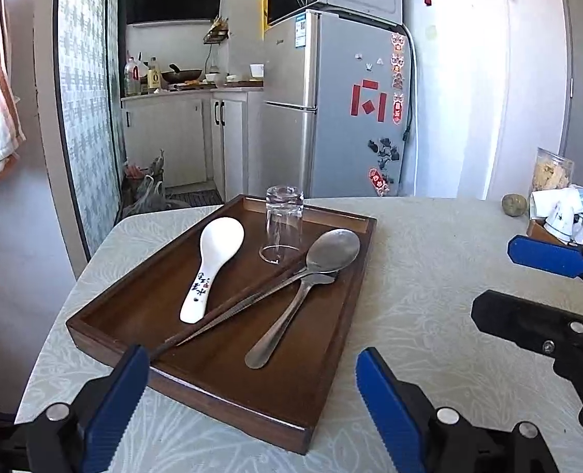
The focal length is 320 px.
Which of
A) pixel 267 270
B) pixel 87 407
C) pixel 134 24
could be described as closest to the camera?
pixel 87 407

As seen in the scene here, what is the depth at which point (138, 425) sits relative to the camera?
0.147m

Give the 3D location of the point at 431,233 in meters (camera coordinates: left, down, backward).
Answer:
(-0.197, -0.007, -0.419)

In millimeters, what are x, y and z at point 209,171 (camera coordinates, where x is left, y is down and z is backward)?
(570, -468, -2183)

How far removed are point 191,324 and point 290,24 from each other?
0.983m

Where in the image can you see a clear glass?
(282, 225)

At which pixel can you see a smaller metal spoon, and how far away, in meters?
(284, 323), 0.223 meters

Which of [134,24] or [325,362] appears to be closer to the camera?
[325,362]

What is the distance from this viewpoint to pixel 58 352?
182mm

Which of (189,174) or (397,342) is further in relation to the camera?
(189,174)

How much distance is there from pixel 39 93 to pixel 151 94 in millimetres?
1579

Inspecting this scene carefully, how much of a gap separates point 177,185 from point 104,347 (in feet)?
6.974

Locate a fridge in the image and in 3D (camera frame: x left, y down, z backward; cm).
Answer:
(336, 108), at (-14.4, -39.1, -91.5)

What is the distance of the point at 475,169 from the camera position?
0.933 meters

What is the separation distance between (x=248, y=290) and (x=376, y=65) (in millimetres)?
936

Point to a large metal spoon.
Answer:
(331, 249)

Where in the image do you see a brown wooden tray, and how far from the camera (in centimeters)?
(294, 418), 13.7 centimeters

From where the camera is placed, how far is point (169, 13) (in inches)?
74.06

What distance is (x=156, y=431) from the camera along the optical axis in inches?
5.74

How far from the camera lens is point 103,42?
1.187 meters

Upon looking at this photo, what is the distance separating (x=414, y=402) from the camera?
0.079 metres

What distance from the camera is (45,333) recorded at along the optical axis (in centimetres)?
60.1

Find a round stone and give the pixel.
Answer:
[514, 205]
